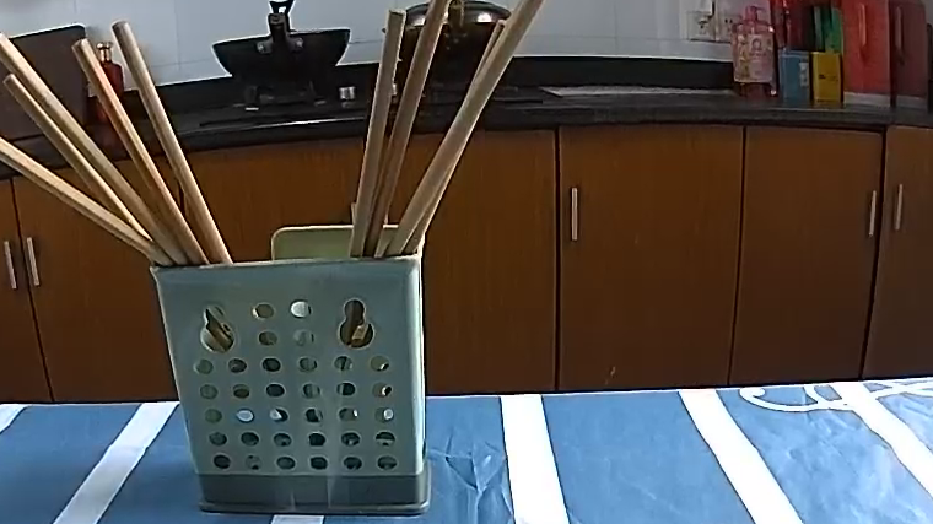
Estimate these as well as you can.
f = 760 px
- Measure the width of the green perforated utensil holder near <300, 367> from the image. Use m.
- 0.130 m
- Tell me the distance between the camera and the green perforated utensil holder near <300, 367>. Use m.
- 0.378 m
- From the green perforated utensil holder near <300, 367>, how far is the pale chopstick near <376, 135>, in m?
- 0.126 m
